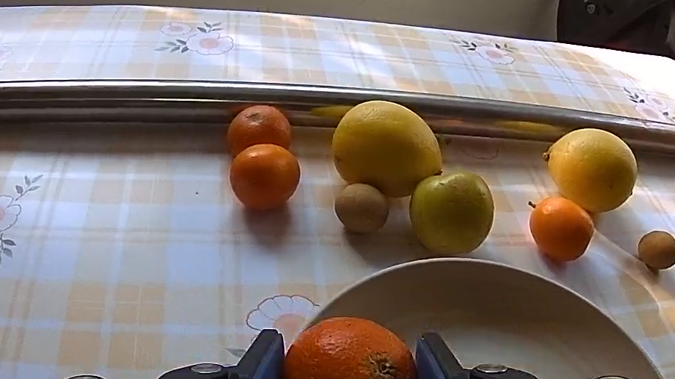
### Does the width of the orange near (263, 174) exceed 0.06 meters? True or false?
False

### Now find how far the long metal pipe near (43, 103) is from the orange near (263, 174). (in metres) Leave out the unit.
0.161

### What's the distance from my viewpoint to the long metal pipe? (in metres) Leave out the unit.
0.317

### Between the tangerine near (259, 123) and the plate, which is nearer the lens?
plate

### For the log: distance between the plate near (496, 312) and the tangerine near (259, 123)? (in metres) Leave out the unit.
0.170

